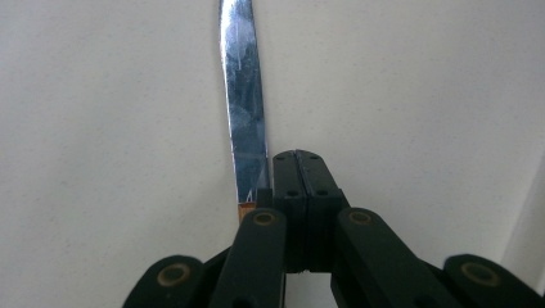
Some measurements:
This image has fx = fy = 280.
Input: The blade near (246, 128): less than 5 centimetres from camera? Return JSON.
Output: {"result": false}
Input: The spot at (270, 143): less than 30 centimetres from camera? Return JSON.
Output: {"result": true}
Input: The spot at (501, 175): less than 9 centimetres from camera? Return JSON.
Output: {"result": false}
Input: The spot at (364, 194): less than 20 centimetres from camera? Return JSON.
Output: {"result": true}
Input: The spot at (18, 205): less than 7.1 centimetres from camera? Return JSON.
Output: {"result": false}
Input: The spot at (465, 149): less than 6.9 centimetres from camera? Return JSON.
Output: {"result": false}
